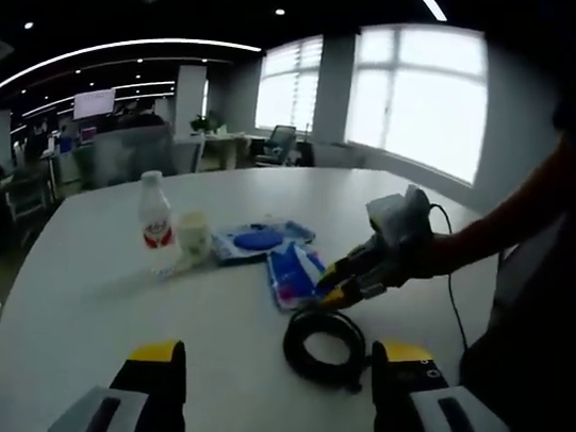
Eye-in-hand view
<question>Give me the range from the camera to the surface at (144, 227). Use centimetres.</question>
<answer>Approximately 29.7 centimetres.</answer>
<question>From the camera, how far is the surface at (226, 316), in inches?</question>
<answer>11.4 inches or so.</answer>
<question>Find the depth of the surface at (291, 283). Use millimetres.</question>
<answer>About 342 millimetres.</answer>
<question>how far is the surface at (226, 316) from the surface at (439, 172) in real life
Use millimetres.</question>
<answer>About 2405 millimetres apart.</answer>
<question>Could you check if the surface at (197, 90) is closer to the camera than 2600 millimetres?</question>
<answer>Nope.</answer>
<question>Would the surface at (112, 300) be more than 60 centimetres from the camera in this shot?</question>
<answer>Nope.</answer>
